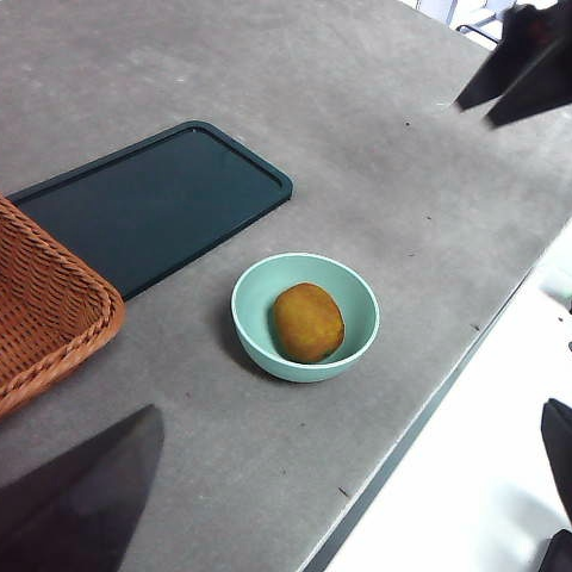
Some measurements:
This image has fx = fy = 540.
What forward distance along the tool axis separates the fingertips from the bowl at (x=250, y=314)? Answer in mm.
321mm
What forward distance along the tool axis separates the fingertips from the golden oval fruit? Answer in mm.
301mm
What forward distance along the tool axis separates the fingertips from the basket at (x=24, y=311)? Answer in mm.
288mm
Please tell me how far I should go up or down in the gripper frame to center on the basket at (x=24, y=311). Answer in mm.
97mm down
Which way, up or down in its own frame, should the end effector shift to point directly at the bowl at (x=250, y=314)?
Down
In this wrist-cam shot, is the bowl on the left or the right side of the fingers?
Left
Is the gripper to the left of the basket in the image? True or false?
False
